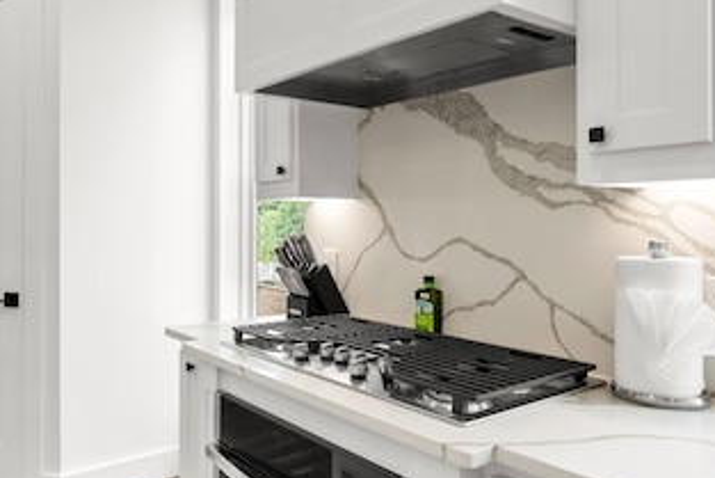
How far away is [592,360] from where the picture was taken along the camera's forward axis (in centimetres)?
175

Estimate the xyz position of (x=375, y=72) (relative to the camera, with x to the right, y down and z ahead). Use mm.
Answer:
(42, -473, 1921)

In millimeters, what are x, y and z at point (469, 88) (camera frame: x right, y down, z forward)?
(317, -444, 2028)

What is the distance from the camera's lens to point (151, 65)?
3.13m

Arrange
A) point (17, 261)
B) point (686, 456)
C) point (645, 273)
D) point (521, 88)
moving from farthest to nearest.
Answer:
point (17, 261), point (521, 88), point (645, 273), point (686, 456)

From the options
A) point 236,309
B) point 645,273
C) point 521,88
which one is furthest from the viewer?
point 236,309

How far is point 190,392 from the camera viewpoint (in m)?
2.01

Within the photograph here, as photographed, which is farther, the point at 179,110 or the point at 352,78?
the point at 179,110

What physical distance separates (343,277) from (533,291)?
80 cm

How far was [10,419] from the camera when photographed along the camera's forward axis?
2.86 metres

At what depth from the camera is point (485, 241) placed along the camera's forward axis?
200cm

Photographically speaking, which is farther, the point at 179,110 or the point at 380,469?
the point at 179,110

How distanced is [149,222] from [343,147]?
4.09 ft

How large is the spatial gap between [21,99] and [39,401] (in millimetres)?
1349

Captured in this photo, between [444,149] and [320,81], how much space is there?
0.43m

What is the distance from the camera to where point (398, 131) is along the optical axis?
2268 mm

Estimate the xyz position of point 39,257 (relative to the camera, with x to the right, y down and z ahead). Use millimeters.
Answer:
(-1419, 82, 2840)

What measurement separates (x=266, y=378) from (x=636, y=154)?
93 centimetres

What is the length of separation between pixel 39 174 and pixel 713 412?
8.55ft

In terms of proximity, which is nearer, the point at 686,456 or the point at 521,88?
the point at 686,456

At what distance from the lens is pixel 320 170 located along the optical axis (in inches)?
91.4

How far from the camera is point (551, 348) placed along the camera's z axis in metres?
1.85

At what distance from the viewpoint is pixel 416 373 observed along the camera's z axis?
4.89 feet
